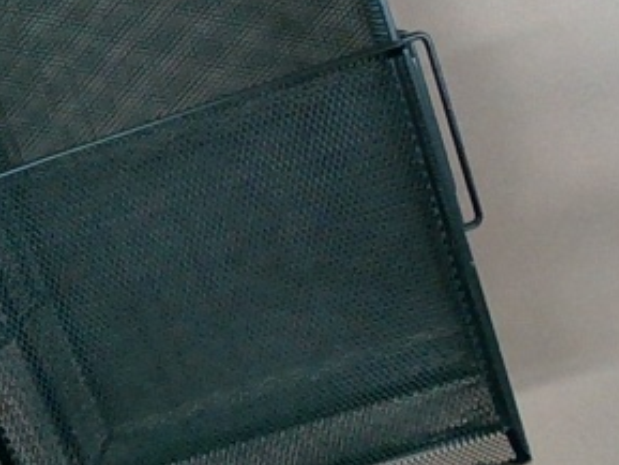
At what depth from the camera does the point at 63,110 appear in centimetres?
48.8

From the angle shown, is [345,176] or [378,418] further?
[345,176]

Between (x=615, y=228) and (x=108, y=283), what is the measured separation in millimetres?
311

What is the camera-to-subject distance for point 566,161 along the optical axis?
19.55 inches

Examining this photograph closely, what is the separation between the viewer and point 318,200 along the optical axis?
0.50 m

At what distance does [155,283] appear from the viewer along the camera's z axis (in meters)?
0.51

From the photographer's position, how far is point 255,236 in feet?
1.64

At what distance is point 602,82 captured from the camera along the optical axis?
1.590 feet

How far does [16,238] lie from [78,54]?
116mm

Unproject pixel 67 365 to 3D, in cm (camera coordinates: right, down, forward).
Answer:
(-14.9, 8.1, 51.1)

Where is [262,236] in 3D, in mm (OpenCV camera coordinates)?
(-29, 2, 501)

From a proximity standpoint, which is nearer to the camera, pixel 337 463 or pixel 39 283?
pixel 337 463

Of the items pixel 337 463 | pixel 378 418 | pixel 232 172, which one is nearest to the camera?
pixel 337 463

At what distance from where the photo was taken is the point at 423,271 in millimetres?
507

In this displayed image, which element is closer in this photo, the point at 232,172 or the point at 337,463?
the point at 337,463

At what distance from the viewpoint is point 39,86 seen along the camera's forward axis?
48.4 centimetres

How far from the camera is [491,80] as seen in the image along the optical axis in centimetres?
48.4

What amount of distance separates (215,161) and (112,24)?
10.0 centimetres

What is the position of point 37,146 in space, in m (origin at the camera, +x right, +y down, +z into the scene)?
(-0.164, -0.052, 0.494)

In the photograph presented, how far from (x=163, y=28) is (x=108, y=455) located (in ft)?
0.85

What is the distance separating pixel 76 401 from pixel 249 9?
0.26 m

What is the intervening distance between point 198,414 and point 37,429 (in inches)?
4.23

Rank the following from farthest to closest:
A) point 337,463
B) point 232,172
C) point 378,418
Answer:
point 232,172 > point 378,418 > point 337,463
